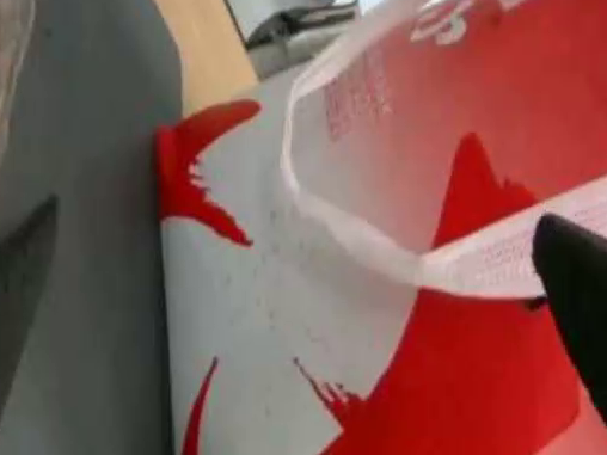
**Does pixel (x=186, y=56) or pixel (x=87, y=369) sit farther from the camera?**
Pixel (x=186, y=56).

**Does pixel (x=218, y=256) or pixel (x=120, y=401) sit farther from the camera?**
Pixel (x=218, y=256).

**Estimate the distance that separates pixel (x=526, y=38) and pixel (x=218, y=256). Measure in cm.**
16.9 centimetres.

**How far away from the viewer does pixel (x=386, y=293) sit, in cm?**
24.1 centimetres.

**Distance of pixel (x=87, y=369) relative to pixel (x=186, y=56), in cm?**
31.9 centimetres.

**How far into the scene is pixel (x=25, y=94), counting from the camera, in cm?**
26.1 centimetres.

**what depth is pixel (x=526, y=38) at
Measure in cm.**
24.1 centimetres.

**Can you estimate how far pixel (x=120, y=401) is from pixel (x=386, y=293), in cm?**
13.4 centimetres.

